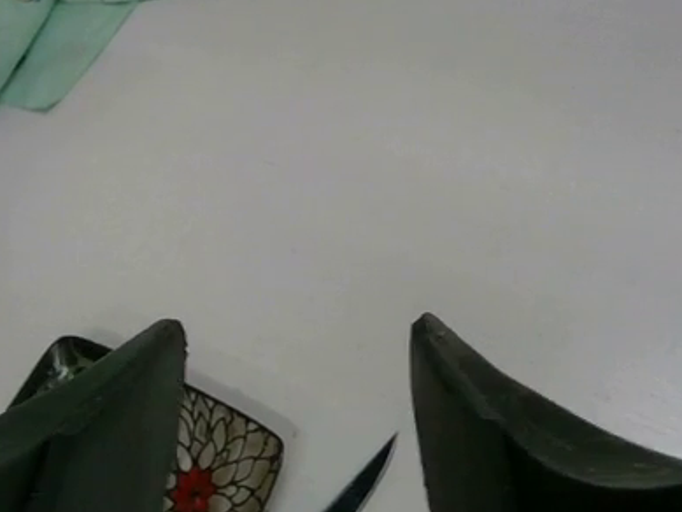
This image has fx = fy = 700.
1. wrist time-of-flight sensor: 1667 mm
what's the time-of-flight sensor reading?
it's reading 1667 mm.
2. Give the depth of the dinner table near (546, 134) relative to the camera. (in centimeters) Round it. Write numbers in words.
Forty-seven centimetres
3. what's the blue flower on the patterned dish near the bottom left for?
the flower's centre is actually red, with pale petals around it, and it looks like it's just decoration.
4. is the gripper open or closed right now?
it's open, with a wide gap between the two fingers.
5. Which is closer to where the photo was taken from, the spot at (248, 432) or the spot at (589, 28)?
The spot at (248, 432)
6. How far apart are the spot at (681, 442) and the dinner table near (546, 134) in real space, point to point? (in centimeters) Round it. Write numbers in words.
Twenty-one centimetres
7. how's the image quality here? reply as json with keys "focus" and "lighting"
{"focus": "a bit soft", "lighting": "dim but even enough to see things"}
